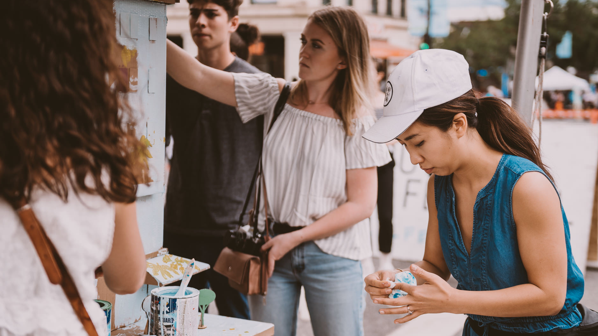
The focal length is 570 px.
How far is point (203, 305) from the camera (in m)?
1.979
